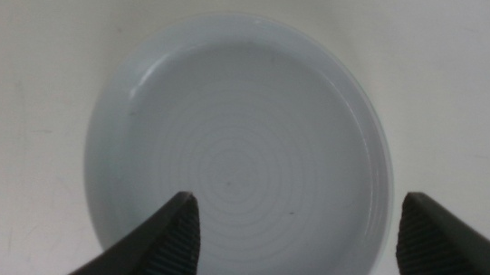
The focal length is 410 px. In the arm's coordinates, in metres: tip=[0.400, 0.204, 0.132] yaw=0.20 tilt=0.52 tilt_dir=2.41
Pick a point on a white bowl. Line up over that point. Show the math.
White bowl: at (235, 120)
Going straight down, the gripper lands at: (353, 186)
Offset right in the image ≈ -0.067 m
Offset up in the image ≈ 0.035 m
Image right, in the arm's axes = (cos(yaw), sin(yaw)) = (cos(0.20), sin(0.20)) = (0.980, 0.199)
Image up, in the arm's axes = (-sin(yaw), cos(yaw)) = (-0.199, 0.980)
Move = offset right × image right + offset up × image up = -0.067 × (0.980, 0.199) + 0.035 × (-0.199, 0.980) = (-0.073, 0.021) m
Goal = tip + move = (0.400, 0.204) + (-0.073, 0.021) = (0.327, 0.225) m
Distance to move = √((-0.073)² + 0.021²) = 0.076 m
Lined up already (within 0.02 m)? 0.076 ≥ 0.02, so no
